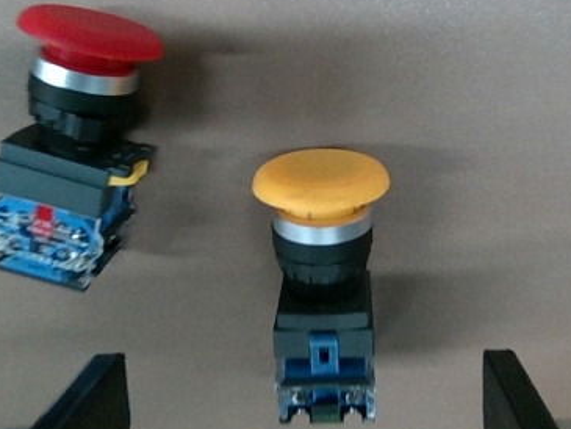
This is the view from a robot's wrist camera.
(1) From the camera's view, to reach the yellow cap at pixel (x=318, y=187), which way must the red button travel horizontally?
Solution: right
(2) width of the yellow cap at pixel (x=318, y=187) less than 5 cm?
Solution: yep
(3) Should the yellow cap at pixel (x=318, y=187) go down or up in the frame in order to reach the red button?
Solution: up
